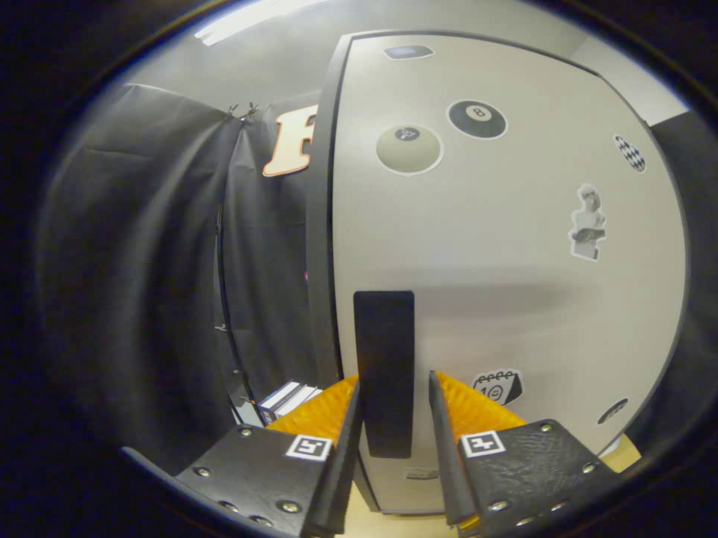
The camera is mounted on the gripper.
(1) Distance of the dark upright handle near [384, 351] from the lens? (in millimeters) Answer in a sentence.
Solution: The distance between the lens and the dark upright handle near [384, 351] is 118 mm.
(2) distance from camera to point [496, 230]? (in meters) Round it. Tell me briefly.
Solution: Looking through the camera, point [496, 230] is about 0.12 m away.
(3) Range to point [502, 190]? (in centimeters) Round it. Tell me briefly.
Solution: Along the camera's viewing axis, point [502, 190] is 12 cm out.
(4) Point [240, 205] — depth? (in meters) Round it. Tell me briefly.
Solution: In camera coordinates, point [240, 205] has a depth of 0.57 m.
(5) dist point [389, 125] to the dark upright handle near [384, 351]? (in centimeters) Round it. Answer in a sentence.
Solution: Taking depth into account, point [389, 125] and the dark upright handle near [384, 351] are 16 cm apart.
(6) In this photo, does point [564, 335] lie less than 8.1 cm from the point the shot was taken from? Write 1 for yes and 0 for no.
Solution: 0
